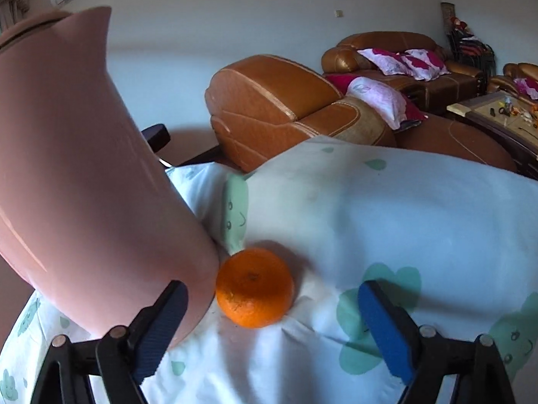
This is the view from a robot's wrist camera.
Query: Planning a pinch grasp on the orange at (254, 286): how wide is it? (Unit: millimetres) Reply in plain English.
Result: In reality, the orange at (254, 286) is 42 mm wide.
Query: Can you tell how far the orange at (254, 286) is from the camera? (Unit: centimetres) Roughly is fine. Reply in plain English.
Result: From where the picture was taken, the orange at (254, 286) is about 11 cm away.
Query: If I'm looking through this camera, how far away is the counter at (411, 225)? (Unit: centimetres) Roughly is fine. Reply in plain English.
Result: Seen from the camera, the counter at (411, 225) lies at a depth of 9 cm.
